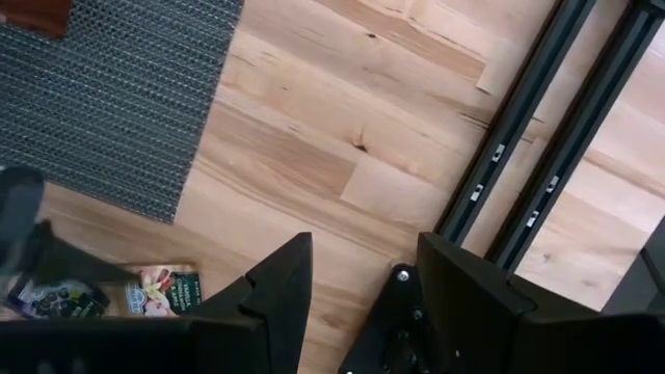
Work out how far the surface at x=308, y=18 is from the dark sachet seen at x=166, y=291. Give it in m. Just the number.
0.263
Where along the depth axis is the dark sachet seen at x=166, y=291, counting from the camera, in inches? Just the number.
11.9
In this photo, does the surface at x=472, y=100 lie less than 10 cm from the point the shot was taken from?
nope
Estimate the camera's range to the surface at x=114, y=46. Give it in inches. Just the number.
10.3
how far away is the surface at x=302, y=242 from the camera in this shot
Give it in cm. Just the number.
9.7
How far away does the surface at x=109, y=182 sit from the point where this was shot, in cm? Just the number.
28.1
